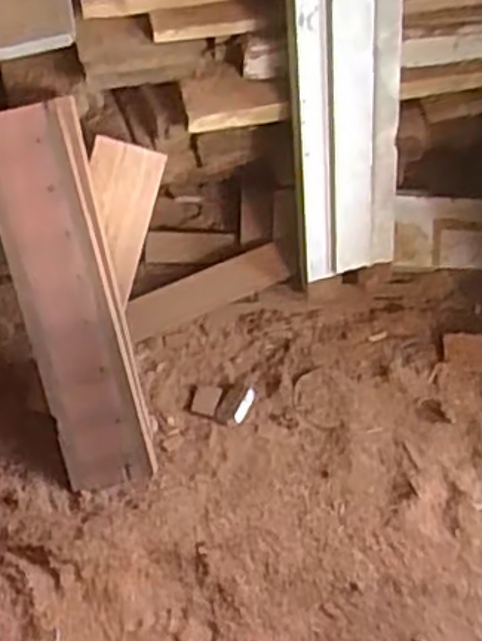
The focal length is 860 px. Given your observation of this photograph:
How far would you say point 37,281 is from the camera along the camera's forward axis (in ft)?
4.060

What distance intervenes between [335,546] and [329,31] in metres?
0.723

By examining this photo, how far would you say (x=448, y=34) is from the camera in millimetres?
1240

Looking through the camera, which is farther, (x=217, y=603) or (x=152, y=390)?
(x=152, y=390)

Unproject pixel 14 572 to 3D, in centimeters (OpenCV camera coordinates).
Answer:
(-32.9, 36.3, 126.0)

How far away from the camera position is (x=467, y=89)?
52.21 inches

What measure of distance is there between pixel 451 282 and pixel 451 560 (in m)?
0.474

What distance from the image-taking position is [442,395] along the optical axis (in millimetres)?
1395

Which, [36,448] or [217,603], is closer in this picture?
[217,603]

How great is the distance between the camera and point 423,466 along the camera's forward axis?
4.392 feet

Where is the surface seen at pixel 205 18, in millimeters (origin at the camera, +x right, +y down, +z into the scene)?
(-51, -432, 1214)

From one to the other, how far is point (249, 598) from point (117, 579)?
19.1cm

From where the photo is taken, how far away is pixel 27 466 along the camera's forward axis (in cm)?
137.3

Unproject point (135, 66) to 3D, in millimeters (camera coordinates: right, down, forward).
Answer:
(-150, -363, 1211)

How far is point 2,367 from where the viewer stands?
58.01 inches

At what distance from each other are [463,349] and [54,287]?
66.8 cm

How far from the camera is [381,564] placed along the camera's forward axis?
1.246 m

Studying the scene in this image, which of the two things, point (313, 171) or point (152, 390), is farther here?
point (152, 390)

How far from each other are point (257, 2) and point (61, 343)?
0.566 meters

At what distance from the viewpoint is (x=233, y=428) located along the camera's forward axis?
1.384 m

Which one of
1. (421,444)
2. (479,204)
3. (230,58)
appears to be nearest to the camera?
(230,58)

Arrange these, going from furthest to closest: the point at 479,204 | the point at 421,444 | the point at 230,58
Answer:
1. the point at 479,204
2. the point at 421,444
3. the point at 230,58

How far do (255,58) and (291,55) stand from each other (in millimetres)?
64
